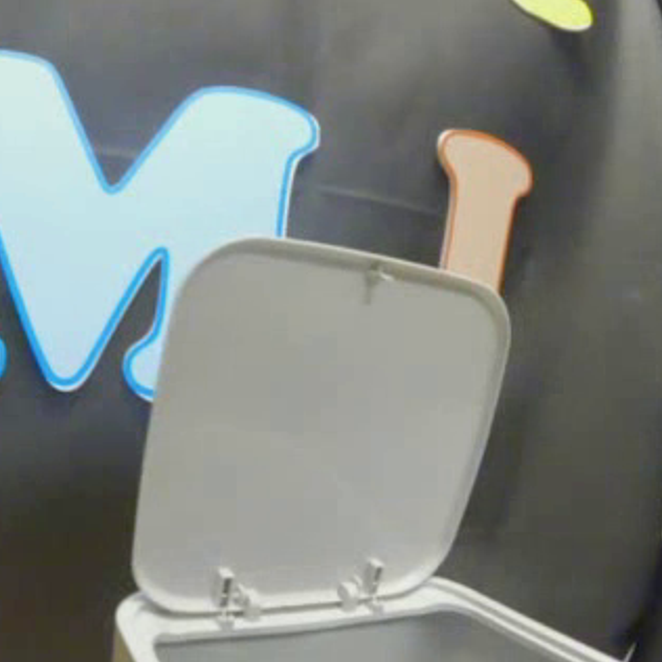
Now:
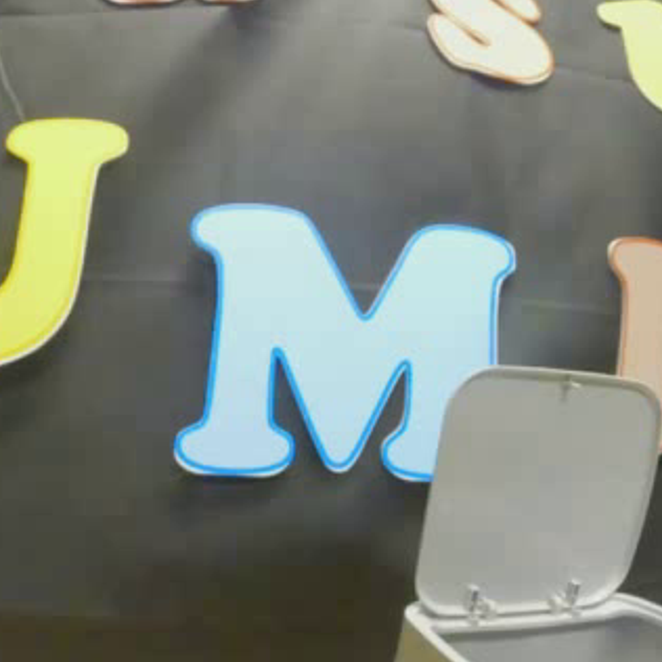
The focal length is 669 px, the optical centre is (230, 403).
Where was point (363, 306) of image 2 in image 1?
[111, 177]
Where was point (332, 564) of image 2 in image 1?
[62, 516]
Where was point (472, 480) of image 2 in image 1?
[225, 403]
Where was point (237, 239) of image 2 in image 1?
out of view
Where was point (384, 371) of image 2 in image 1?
[132, 260]
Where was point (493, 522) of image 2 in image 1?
[258, 468]
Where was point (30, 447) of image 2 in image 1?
out of view
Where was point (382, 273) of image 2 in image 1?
[142, 138]
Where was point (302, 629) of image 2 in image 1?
[26, 593]
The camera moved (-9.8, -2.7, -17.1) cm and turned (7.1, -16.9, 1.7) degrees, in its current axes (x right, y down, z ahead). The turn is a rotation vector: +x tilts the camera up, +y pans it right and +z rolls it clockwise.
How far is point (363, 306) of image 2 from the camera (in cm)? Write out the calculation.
In image 1: (111, 177)
Lens distortion: too large to triangulate
Estimated depth ≈ 79.9 cm
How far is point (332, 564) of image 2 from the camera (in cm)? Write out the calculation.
In image 1: (62, 516)
Lens distortion: too large to triangulate
Estimated depth ≈ 77.2 cm
